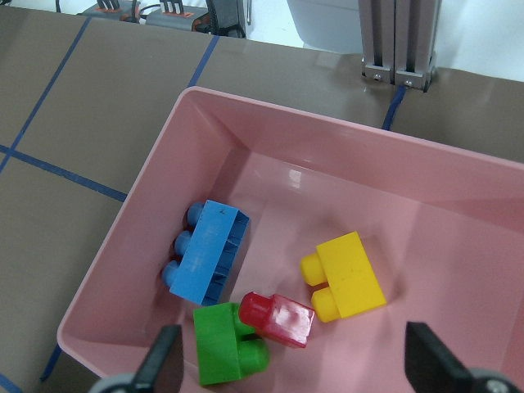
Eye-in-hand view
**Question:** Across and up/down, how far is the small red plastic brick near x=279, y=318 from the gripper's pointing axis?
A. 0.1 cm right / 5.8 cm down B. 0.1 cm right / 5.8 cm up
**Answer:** A. 0.1 cm right / 5.8 cm down

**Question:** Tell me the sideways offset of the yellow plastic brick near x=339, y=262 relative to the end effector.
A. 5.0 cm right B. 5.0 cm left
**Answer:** A. 5.0 cm right

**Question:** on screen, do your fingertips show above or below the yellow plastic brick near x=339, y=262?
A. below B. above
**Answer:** A. below

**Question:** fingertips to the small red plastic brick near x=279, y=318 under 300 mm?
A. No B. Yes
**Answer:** B. Yes

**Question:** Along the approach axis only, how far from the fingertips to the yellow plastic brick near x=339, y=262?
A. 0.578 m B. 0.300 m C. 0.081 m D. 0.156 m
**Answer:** D. 0.156 m

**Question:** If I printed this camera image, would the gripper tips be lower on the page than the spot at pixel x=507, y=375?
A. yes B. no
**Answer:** B. no

